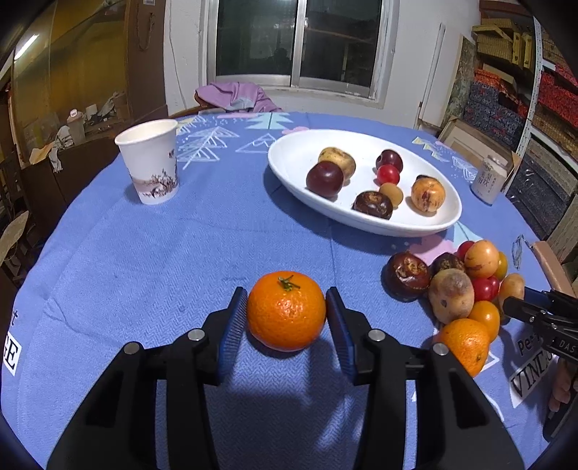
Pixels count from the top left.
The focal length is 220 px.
How much farther into the scene does the surface at 204,99 lie than the blue patterned tablecloth at 163,261? Measure in metres. Digits only.
=> 0.705
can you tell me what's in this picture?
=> a gripper is reaching toward an orange fruit on a table with a blue cloth, with a white dish of fruit, a pile of more fruit and a white cup nearby.
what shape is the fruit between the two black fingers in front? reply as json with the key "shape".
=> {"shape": "round"}
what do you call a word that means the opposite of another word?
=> it's called an antonym.
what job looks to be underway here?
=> picking up fruit
